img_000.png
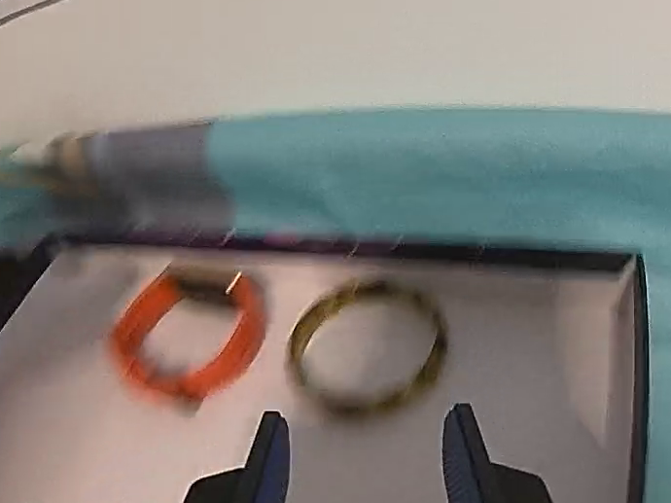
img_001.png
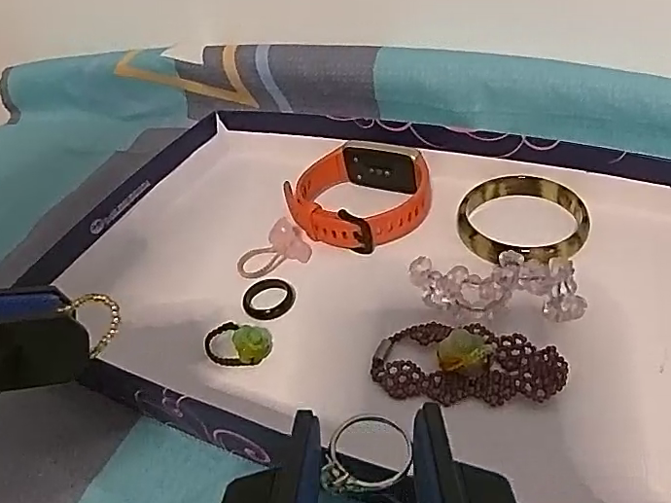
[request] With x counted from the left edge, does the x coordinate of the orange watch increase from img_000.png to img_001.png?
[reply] yes
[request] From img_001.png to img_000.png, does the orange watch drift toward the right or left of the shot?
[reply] left
